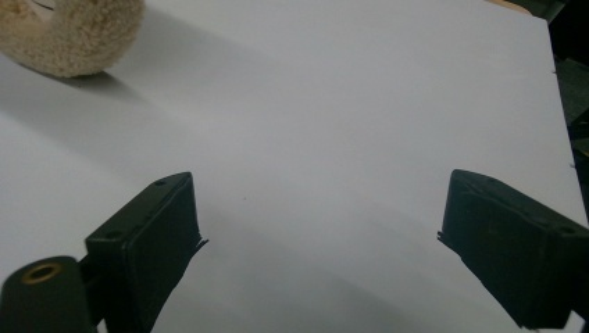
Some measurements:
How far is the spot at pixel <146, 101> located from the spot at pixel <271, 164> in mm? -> The distance is about 81 mm.
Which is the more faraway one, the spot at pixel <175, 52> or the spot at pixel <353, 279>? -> The farther one is the spot at pixel <175, 52>.
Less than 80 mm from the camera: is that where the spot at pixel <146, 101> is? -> Nope
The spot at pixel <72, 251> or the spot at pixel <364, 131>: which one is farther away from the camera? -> It would be the spot at pixel <364, 131>.
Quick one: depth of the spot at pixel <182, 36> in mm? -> Its depth is about 214 mm.
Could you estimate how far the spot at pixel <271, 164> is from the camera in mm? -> It's roughly 157 mm from the lens.
